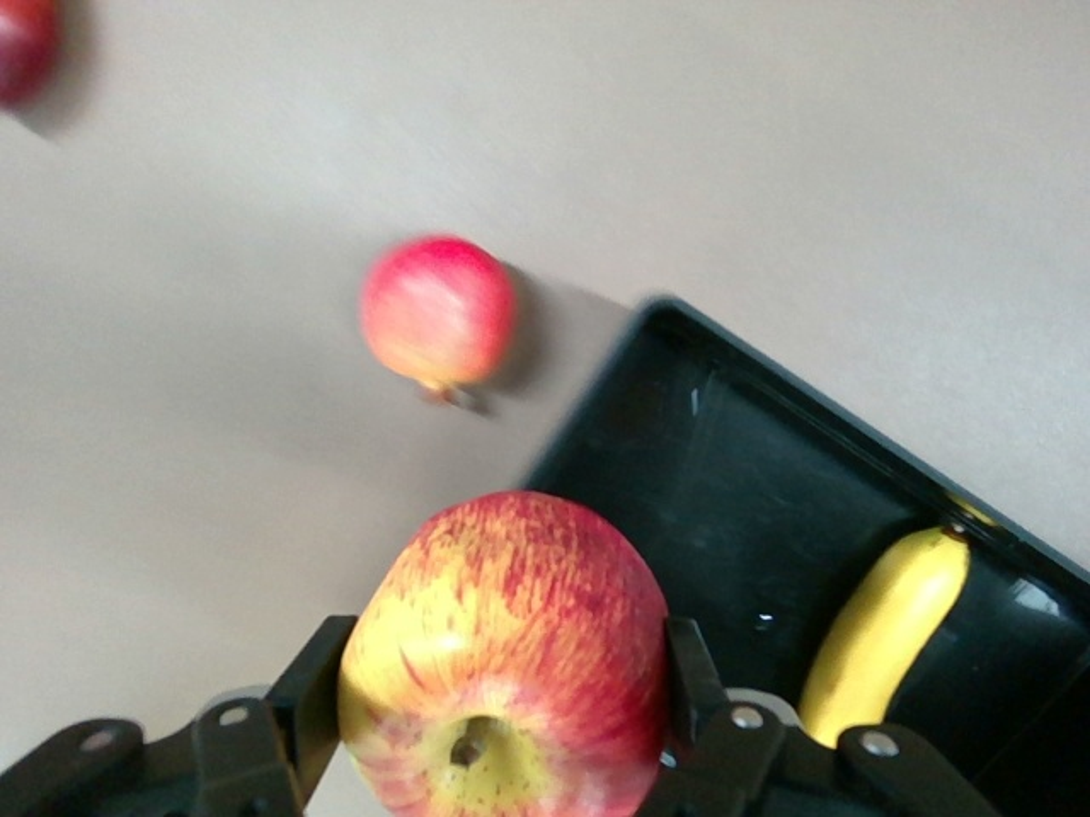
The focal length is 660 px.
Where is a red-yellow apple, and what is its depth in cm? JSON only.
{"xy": [503, 654], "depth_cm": 12.0}
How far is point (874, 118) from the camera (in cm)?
33.6
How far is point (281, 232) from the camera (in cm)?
39.5
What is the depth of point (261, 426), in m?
0.42
